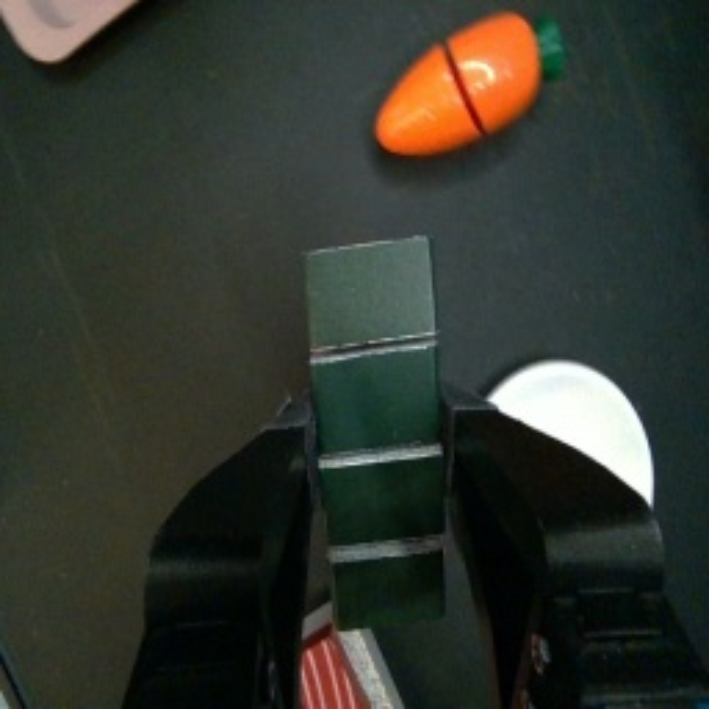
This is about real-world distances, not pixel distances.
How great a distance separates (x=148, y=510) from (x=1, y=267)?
4.67 inches

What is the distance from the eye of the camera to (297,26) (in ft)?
0.698

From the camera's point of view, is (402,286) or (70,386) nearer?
(402,286)

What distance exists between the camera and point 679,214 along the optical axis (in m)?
0.216

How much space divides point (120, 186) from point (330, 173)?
4.17 inches

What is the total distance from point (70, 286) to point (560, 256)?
248mm

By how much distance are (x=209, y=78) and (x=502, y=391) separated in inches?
7.30

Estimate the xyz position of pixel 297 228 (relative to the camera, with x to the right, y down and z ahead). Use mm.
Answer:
(-29, -46, 217)

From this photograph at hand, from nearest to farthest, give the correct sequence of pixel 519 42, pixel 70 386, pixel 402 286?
pixel 402 286
pixel 519 42
pixel 70 386

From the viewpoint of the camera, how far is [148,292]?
0.218 m

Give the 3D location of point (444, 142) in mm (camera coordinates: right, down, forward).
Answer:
(39, -71, 195)

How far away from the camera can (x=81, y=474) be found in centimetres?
22.2

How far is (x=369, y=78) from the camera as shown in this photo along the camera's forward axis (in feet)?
0.701

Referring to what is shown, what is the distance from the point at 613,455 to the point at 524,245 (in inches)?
3.59

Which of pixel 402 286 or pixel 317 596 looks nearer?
pixel 402 286

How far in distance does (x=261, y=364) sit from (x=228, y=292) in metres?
0.032

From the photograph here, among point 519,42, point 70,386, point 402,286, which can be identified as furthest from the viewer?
point 70,386

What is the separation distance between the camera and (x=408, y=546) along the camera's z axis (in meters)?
0.113

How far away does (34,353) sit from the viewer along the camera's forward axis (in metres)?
0.220

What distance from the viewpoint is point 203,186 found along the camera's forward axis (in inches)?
8.51

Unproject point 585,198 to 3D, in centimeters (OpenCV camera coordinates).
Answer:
(11.4, -5.8, 21.6)

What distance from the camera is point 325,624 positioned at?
0.220 metres
